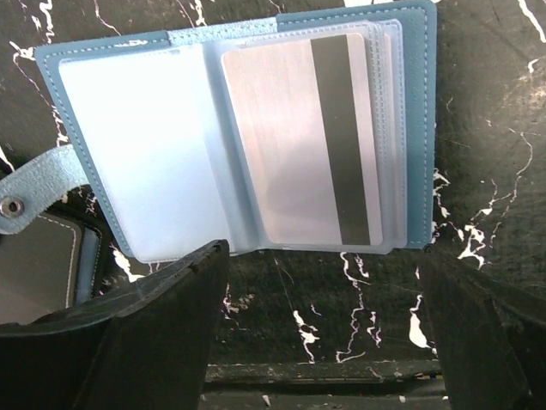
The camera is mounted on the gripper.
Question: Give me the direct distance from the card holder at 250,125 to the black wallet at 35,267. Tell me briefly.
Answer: Going straight from the card holder at 250,125 to the black wallet at 35,267 covers 0.155 m.

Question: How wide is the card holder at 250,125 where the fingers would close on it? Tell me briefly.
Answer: From the image, the width of the card holder at 250,125 is estimated at 0.100 m.

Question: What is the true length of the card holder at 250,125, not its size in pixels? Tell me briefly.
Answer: The maximum extent of the card holder at 250,125 is roughly 0.158 m.

